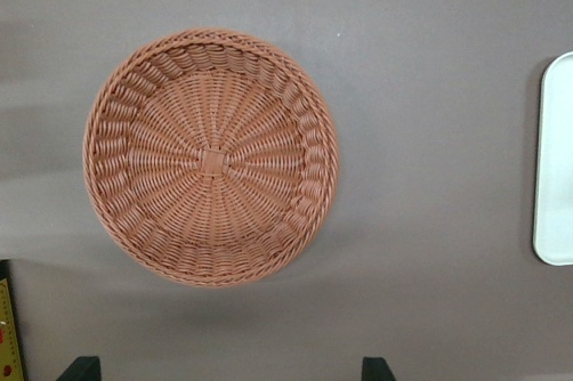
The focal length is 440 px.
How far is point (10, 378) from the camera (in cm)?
58.3
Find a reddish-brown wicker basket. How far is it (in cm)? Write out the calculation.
Position in the image: (212, 151)
Opposite edges: (119, 66), (301, 248)
Size in the image = √((301 − 119)² + (248 − 66)²) = 257 px
Actual size ≈ 29.0 cm
Distance = focal length × actual size ÷ size in the image = 440 × 29.0 ÷ 257 = 49.6 cm
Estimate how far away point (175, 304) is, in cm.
59.7
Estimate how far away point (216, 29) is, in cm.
47.8
